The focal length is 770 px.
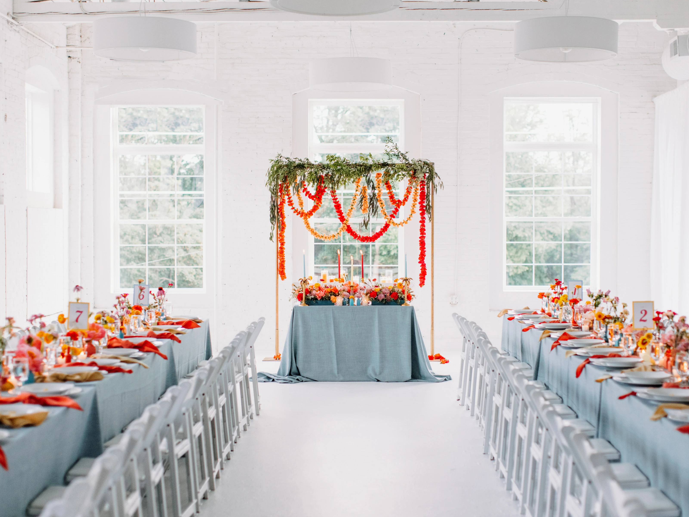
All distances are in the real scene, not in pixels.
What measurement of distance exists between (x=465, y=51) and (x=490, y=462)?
666 cm

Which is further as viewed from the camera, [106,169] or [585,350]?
[106,169]

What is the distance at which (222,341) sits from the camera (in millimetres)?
10651

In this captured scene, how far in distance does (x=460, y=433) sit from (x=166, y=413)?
125 inches

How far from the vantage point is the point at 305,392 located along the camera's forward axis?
7755 mm

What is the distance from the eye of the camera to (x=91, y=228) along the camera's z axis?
10.7 m

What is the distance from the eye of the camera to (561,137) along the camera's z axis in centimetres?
1075

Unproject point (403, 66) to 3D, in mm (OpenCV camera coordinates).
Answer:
(805, -2614, 10499)

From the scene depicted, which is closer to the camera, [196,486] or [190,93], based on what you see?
[196,486]

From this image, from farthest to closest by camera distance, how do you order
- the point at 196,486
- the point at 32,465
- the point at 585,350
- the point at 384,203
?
1. the point at 384,203
2. the point at 585,350
3. the point at 196,486
4. the point at 32,465

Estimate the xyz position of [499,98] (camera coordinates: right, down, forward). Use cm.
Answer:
(214, -219, 1056)

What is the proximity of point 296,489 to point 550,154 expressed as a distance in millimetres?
7255

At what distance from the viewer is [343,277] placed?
856 cm

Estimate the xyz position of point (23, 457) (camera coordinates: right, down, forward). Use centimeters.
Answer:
(-131, 81, 317)

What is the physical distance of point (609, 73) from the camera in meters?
10.5

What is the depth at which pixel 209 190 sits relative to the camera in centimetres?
1073

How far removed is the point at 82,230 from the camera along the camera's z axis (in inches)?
420

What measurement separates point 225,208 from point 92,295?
223 centimetres

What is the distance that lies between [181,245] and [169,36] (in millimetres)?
4849

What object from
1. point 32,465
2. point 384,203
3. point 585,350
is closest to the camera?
point 32,465

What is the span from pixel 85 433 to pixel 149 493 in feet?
1.70

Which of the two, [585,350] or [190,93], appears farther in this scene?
[190,93]

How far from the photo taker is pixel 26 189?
30.9 ft
